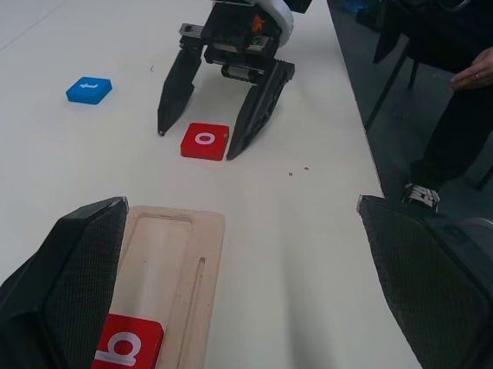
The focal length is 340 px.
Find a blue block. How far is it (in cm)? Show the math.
Location: (90, 91)
Opposite edges: (70, 88), (107, 92)
Apparent span = sqrt((107 - 70)^2 + (92 - 88)^2) = 37 px
Physical span: about 3.4 cm
Depth = focal length * physical span / apparent span = 340 * 3.4 / 37 = 31.2 cm
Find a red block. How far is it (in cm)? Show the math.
Location: (205, 140)
Opposite edges: (183, 138), (226, 144)
Apparent span = sqrt((226 - 183)^2 + (144 - 138)^2) = 43 px
Physical span: about 3.2 cm
Depth = focal length * physical span / apparent span = 340 * 3.2 / 43 = 25.3 cm
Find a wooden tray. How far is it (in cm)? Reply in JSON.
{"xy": [169, 262], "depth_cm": 17.7}
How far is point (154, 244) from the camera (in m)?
0.185
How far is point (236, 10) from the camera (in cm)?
23.3
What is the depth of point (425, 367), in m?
0.073
